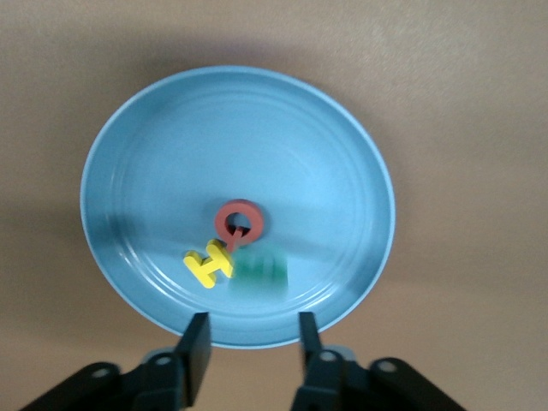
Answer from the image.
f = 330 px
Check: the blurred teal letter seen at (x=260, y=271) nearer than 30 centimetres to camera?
Yes.

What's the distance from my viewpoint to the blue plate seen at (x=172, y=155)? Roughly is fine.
~21 centimetres.

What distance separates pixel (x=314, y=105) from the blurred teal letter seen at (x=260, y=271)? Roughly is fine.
~12 centimetres.

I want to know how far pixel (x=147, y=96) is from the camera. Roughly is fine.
~18 centimetres.

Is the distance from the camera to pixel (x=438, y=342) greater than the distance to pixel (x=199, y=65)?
Yes.

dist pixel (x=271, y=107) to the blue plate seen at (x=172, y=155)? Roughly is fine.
~7 centimetres.

